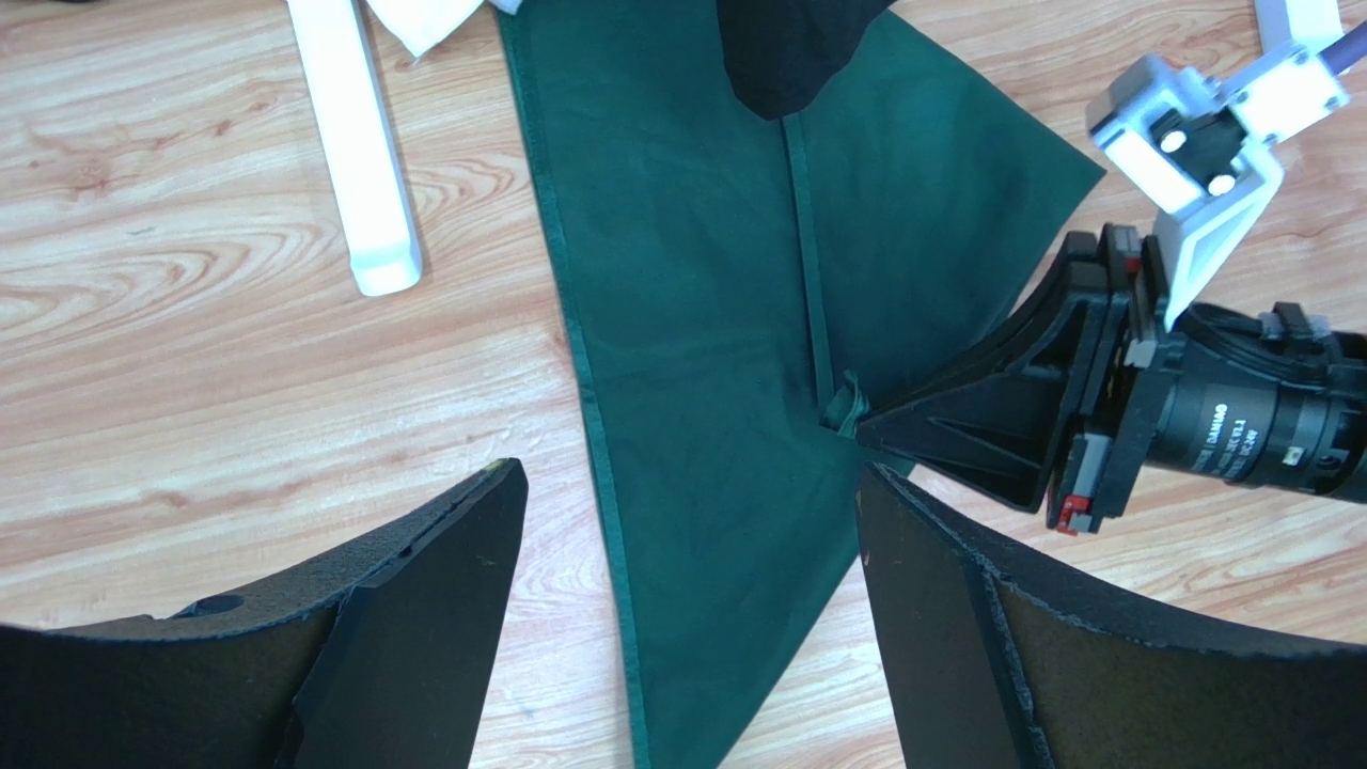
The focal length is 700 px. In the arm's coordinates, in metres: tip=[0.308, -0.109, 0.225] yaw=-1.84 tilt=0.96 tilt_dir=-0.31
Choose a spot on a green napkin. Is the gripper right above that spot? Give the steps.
Green napkin: at (795, 254)
Spot straight below the gripper: (667, 462)
Gap right in the image ≈ 0.067 m
Gap up in the image ≈ 0.112 m
Image right, in the arm's axes = (cos(yaw), sin(yaw)) = (cos(-1.84), sin(-1.84)) = (-0.266, -0.964)
Image up, in the arm's axes = (-sin(yaw), cos(yaw)) = (0.964, -0.266)
Move = gap right × image right + gap up × image up = 0.067 × (-0.266, -0.964) + 0.112 × (0.964, -0.266) = (0.090, -0.094) m
Goal = tip + move = (0.308, -0.109) + (0.090, -0.094) = (0.398, -0.203) m
Distance to move = √(0.090² + (-0.094)²) = 0.130 m
Lined up (within 0.02 m)? 0.130 ≥ 0.02, so no
